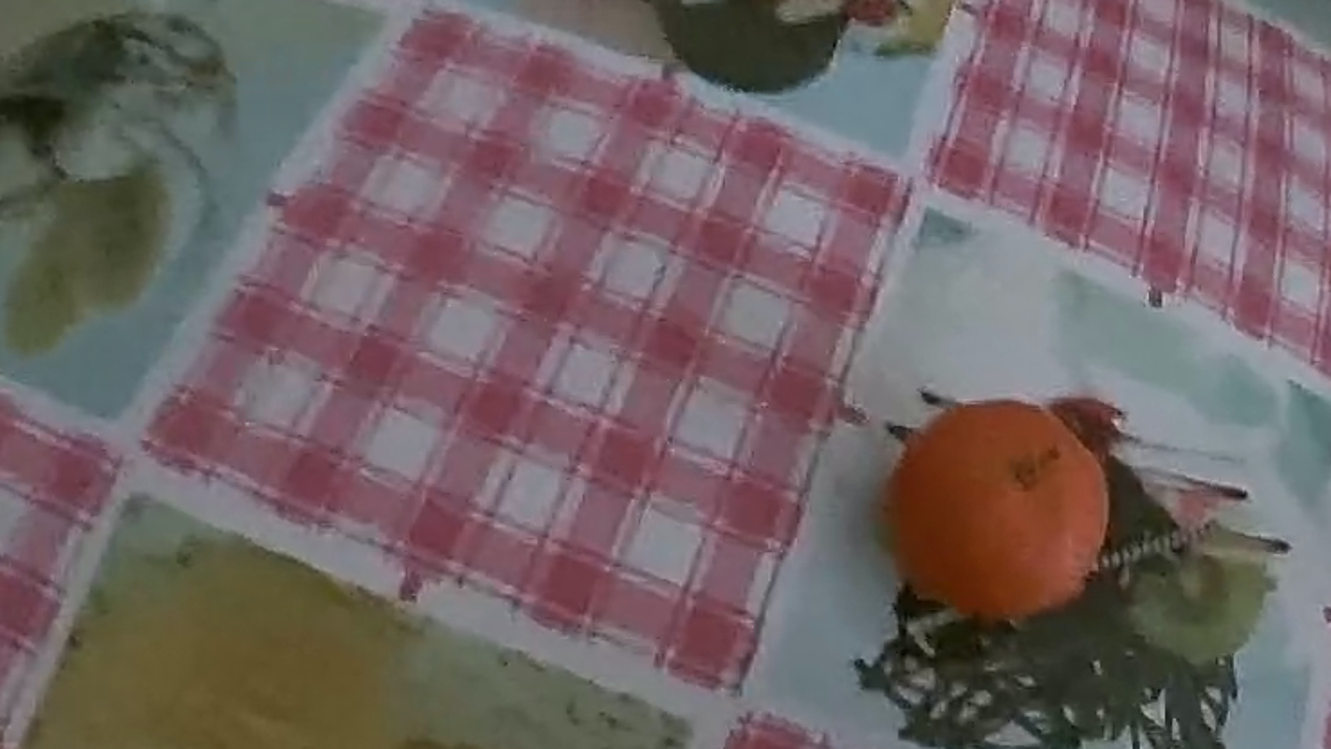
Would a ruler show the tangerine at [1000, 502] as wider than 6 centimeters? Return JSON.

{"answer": false}

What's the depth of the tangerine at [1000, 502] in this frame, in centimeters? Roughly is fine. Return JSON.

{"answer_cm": 18}

